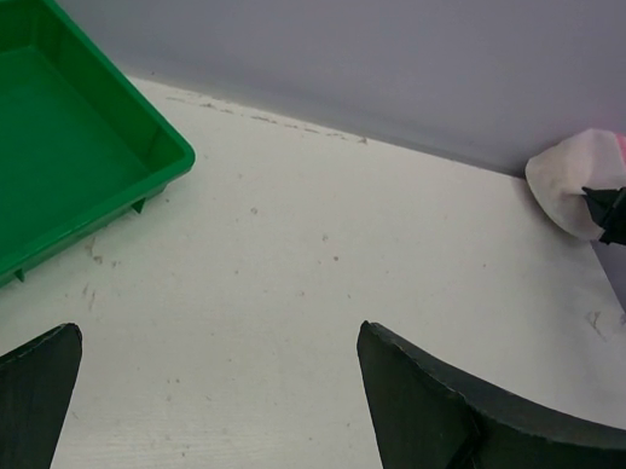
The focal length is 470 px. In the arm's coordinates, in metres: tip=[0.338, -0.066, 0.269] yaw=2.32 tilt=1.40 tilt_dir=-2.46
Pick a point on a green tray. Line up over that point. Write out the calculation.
Green tray: pixel (6, 140)
Going straight down, the gripper lands at: (108, 450)
Offset right in the image ≈ -0.135 m
Offset up in the image ≈ 0.265 m
Image right, in the arm's axes = (cos(yaw), sin(yaw)) = (cos(2.32), sin(2.32)) = (-0.681, 0.732)
Image up, in the arm's axes = (-sin(yaw), cos(yaw)) = (-0.732, -0.681)
Move = offset right × image right + offset up × image up = -0.135 × (-0.681, 0.732) + 0.265 × (-0.732, -0.681) = (-0.102, -0.279) m
Goal = tip + move = (0.338, -0.066) + (-0.102, -0.279) = (0.236, -0.345) m
Length of the move = √((-0.102)² + (-0.279)²) = 0.297 m
Lined up before the move (within 0.02 m)? 0.297 ≥ 0.02, so no
